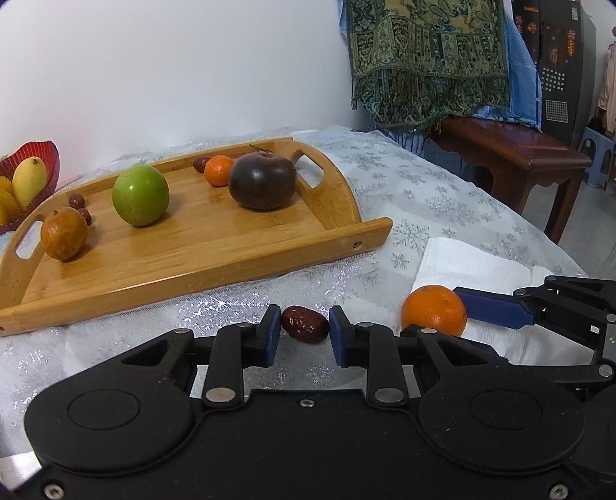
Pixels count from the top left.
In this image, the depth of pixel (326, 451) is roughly 4 centimeters.
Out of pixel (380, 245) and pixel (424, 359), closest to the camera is pixel (424, 359).
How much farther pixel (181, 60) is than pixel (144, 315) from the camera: 33 centimeters.
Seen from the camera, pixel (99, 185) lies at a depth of 32 centimeters.
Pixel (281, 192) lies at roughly 25 centimeters from the camera.
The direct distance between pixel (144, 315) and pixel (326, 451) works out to 17 centimeters.
